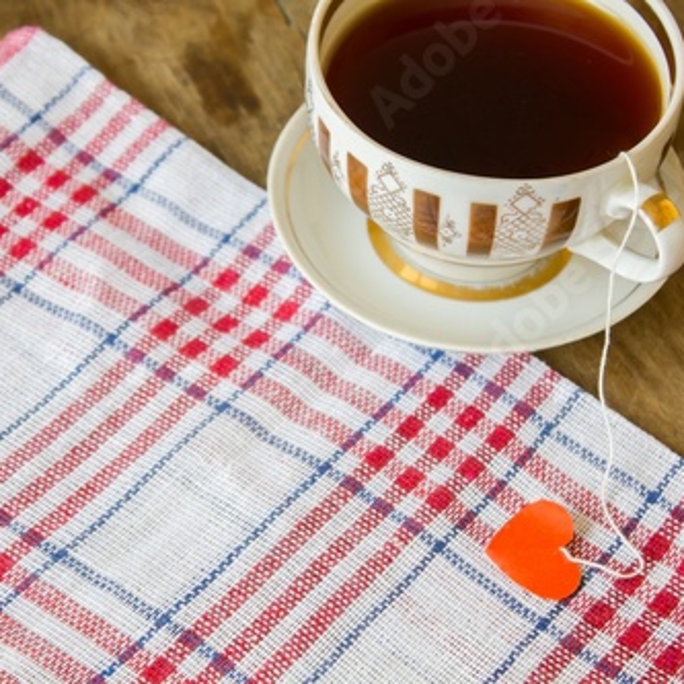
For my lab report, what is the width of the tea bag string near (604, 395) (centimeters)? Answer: Roughly 0.1 cm.
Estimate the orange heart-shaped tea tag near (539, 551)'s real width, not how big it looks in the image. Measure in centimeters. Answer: Roughly 2.7 cm.
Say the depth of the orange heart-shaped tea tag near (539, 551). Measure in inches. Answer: Roughly 22.5 in.
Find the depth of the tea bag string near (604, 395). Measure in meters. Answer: Roughly 0.610 m.
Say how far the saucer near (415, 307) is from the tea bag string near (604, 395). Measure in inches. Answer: Roughly 2.5 in.
